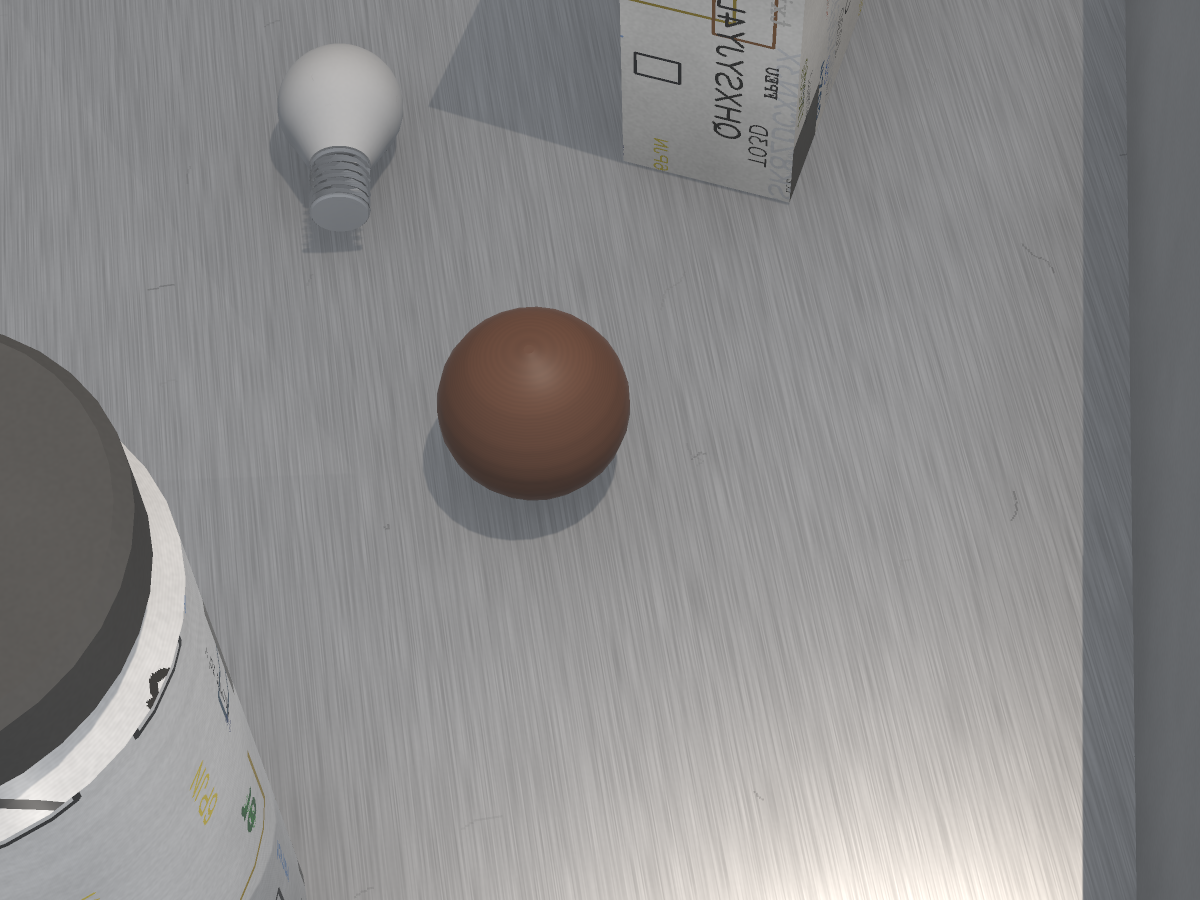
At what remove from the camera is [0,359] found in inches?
10.61

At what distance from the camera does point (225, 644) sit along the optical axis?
0.40 m

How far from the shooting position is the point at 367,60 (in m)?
0.45

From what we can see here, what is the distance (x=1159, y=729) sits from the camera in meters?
0.37

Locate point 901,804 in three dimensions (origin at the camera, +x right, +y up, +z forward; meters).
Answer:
(0.051, -0.060, 0.385)

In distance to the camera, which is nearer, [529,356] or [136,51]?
[529,356]

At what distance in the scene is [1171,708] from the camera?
1.175 feet

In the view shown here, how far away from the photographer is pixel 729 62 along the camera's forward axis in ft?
1.39

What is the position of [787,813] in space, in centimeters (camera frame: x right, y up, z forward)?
(3.2, -6.1, 38.5)

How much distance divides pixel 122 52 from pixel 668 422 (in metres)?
0.15

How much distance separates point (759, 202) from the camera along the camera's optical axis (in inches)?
17.84

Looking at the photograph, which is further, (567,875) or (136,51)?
(136,51)

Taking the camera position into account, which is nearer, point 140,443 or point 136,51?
point 140,443

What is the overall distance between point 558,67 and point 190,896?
0.22 meters

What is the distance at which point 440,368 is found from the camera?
0.43 m

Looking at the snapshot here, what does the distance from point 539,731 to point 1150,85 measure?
170mm

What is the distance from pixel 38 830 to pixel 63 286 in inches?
8.01
